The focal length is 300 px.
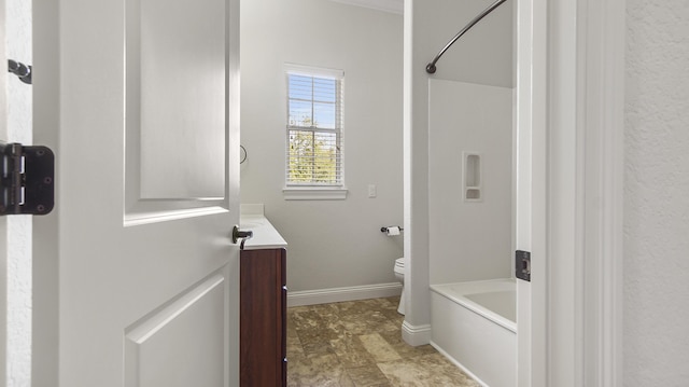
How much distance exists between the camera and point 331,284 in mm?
2852

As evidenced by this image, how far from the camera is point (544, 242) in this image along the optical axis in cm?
58

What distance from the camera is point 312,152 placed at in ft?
9.46

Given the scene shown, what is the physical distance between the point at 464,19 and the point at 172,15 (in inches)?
88.5

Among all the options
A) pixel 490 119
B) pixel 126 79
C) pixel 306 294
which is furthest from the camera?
pixel 306 294

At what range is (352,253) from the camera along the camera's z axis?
2.92m

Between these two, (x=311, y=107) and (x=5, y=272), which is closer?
(x=5, y=272)

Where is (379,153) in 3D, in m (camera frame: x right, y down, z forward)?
(0.35, -0.40, 3.01)

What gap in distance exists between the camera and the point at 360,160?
116 inches

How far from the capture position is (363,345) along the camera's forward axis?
6.64 feet

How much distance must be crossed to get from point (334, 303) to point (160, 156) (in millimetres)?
2537

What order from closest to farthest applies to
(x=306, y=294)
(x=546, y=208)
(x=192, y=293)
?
(x=546, y=208)
(x=192, y=293)
(x=306, y=294)

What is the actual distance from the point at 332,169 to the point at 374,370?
1.76 metres

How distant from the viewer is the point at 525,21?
2.43 ft

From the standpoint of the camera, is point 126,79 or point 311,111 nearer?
point 126,79

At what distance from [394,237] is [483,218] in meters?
0.99

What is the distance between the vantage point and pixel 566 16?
54cm

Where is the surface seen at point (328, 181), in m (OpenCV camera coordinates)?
(-0.15, -0.12, 2.91)

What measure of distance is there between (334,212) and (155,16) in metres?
2.40

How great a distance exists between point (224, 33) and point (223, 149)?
336 mm

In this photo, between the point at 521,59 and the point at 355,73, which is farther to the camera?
the point at 355,73

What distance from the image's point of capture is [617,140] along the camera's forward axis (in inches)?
20.1

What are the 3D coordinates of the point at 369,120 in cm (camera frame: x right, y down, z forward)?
(25, -73, 297)
